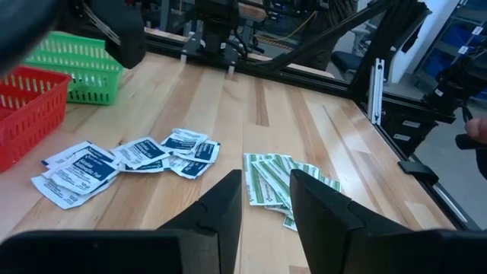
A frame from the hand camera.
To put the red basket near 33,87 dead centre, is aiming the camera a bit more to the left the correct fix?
yes
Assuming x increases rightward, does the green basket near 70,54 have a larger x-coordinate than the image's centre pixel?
no
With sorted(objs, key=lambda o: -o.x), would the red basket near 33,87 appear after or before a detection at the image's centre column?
after
